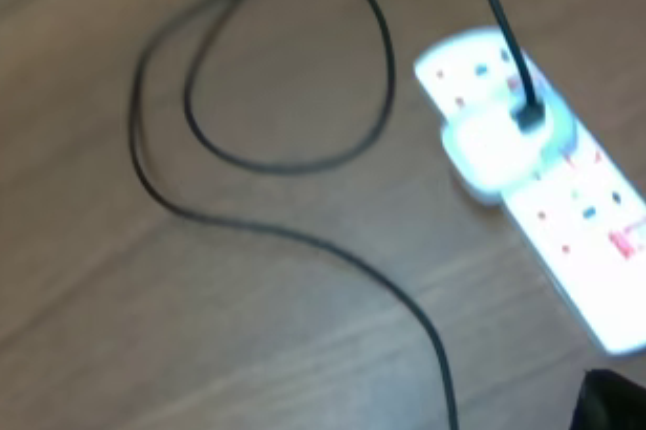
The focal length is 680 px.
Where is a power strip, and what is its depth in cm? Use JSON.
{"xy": [621, 269], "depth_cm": 36.5}
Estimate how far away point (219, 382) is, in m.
0.44
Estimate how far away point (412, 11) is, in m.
0.49
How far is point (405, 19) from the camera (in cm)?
48.7
